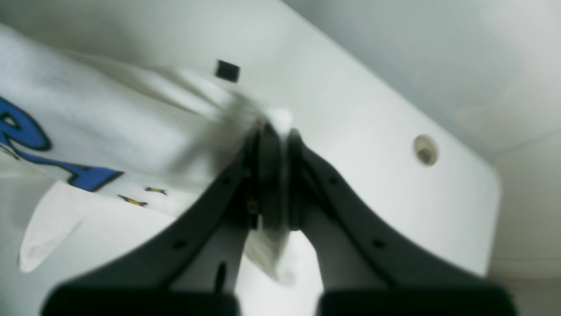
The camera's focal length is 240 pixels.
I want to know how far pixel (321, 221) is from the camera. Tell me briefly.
79 mm.
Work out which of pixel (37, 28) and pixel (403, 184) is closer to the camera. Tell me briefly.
Pixel (37, 28) sits closer.
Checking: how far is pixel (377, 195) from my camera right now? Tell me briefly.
I'd say 422 mm.
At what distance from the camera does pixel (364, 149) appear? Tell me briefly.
Somewhere near 437 mm.
